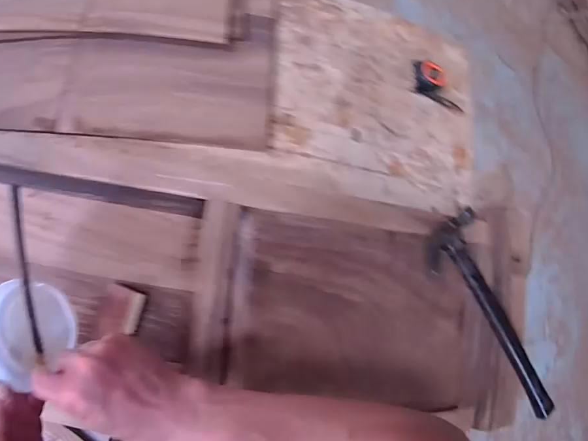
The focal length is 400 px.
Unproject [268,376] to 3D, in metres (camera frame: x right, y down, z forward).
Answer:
(-0.034, 0.209, 0.509)

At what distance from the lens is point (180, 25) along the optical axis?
1.855 feet

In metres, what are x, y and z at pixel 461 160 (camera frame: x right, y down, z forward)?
(0.335, -0.118, 0.748)

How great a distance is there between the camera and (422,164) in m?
0.707

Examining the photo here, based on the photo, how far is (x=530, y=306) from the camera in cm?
158.1

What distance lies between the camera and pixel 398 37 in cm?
75.7

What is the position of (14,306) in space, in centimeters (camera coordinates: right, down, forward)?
(-26.5, 8.4, 30.7)

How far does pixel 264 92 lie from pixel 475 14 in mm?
2035

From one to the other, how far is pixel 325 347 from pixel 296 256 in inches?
5.27

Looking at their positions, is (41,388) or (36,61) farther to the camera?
(36,61)

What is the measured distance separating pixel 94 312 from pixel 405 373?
44.7 cm

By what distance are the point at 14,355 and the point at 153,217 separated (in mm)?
255

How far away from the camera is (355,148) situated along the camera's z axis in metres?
0.675

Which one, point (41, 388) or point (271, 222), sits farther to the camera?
point (271, 222)

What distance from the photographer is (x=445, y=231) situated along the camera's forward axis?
1.996 ft

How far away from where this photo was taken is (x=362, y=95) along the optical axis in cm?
70.1

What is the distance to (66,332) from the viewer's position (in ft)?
1.013

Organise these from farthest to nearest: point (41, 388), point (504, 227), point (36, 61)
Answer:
1. point (504, 227)
2. point (36, 61)
3. point (41, 388)

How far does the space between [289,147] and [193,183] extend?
0.587 ft

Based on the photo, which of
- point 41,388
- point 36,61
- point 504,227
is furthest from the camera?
point 504,227

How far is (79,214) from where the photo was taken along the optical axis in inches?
18.83

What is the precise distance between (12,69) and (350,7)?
2.154ft
